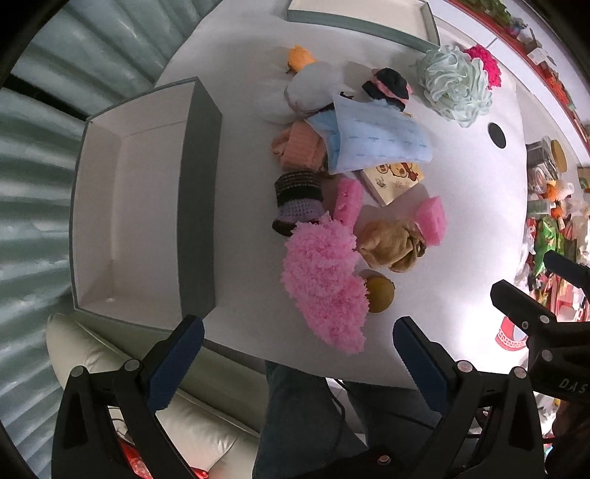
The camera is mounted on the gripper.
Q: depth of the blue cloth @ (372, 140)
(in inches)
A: 8.1 in
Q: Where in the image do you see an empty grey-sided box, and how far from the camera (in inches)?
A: (147, 206), 10.4 in
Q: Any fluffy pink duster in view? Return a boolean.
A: true
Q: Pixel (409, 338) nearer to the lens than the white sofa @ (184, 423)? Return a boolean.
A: true
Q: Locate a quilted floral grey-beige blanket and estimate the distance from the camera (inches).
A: not visible
